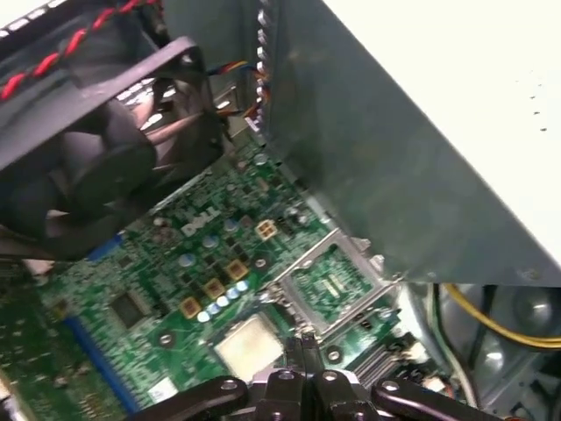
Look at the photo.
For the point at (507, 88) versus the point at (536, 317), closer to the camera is the point at (507, 88).
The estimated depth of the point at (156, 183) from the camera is 17.5 centimetres.
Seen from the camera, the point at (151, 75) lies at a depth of 9.5 centimetres.
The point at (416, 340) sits 20.9 centimetres from the camera.
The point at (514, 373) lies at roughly 23.4 centimetres from the camera.
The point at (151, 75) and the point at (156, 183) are 8.8 centimetres apart.
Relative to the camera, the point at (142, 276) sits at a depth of 22.2 centimetres.
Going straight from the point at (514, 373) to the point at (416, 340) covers 8.7 centimetres.
